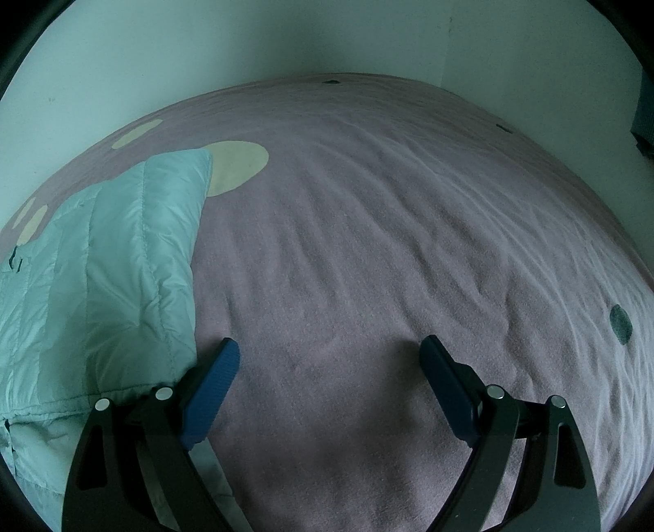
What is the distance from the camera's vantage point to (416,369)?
0.097 meters

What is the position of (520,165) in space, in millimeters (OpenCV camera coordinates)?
(238, -132, 228)

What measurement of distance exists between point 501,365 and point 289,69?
0.622 meters

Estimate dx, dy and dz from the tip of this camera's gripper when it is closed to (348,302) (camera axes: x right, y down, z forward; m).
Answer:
(0.007, -0.022, -0.012)

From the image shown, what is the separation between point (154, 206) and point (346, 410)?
0.134 metres

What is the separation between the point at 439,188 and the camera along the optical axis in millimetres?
176

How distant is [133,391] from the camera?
0.219 feet

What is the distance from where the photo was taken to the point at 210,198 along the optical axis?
166 mm

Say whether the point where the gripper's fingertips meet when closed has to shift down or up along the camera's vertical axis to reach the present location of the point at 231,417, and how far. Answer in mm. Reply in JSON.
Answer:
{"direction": "down", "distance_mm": 22}

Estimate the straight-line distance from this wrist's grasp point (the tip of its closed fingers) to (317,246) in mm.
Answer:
51

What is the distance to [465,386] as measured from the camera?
6.8cm

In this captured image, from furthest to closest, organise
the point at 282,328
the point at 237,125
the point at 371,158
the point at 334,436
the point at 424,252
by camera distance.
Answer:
the point at 237,125, the point at 371,158, the point at 424,252, the point at 282,328, the point at 334,436

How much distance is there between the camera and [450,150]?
0.222m

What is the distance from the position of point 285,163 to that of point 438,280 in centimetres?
14.7

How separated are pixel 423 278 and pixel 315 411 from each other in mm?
84

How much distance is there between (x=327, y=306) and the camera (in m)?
0.116

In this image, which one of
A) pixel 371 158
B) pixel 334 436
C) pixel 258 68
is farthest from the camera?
pixel 258 68

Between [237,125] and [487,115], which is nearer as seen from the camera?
[237,125]

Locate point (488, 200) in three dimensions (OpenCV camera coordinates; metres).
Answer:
(0.130, -0.059, 0.172)

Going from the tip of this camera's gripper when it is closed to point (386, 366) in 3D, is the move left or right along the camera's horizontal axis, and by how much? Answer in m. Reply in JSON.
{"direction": "right", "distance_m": 0.022}

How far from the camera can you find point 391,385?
0.308 ft

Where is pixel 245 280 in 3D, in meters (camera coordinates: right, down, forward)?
(-0.043, 0.004, 0.124)

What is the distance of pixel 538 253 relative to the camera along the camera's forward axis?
0.455 feet

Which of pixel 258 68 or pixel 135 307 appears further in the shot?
pixel 258 68

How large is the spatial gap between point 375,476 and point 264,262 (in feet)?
0.373

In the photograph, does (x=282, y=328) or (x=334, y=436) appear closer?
(x=334, y=436)

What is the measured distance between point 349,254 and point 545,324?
0.126m
